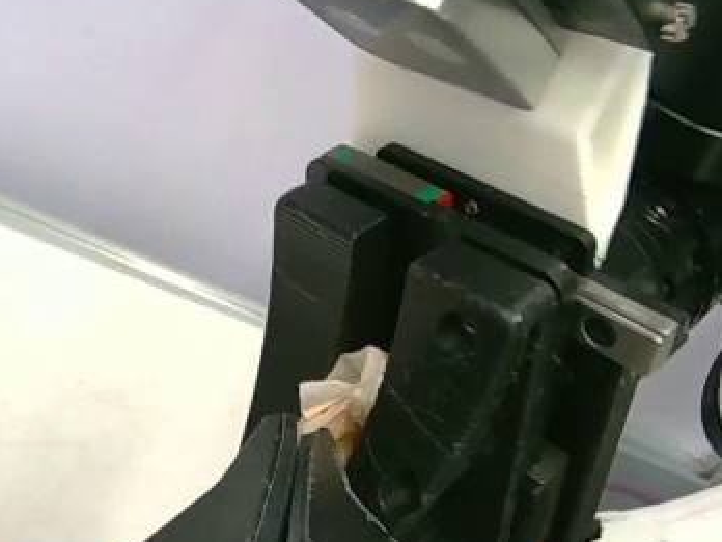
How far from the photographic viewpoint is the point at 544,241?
0.15 meters

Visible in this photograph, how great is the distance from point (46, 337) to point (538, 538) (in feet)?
1.62

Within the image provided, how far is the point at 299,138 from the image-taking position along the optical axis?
65.0 cm

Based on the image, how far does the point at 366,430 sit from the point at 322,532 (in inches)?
2.32

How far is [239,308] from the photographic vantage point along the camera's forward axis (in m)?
0.69

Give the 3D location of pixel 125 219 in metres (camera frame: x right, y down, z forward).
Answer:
(-0.208, -0.045, 0.716)

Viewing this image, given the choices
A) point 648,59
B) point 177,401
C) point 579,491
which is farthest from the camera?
point 177,401

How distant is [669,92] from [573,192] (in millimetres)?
65

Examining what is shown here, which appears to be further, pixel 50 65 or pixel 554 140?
pixel 50 65

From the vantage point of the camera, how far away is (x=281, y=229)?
15.5 cm

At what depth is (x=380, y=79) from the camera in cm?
15.8

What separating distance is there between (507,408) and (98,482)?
441 millimetres

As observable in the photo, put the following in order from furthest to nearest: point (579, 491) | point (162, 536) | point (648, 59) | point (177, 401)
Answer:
point (177, 401), point (579, 491), point (648, 59), point (162, 536)

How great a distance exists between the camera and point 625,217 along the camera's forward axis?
0.19 meters

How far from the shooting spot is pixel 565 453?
16.6 cm

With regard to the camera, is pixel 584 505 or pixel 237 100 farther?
pixel 237 100

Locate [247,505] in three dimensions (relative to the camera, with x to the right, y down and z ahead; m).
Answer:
(-0.014, 0.029, 0.098)

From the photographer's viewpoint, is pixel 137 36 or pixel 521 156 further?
pixel 137 36

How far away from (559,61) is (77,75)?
57.4cm

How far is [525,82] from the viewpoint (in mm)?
132

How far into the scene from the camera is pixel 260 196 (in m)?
0.69

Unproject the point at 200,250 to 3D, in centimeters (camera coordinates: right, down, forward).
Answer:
(-14.4, -1.8, 72.9)

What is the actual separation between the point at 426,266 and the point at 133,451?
463mm
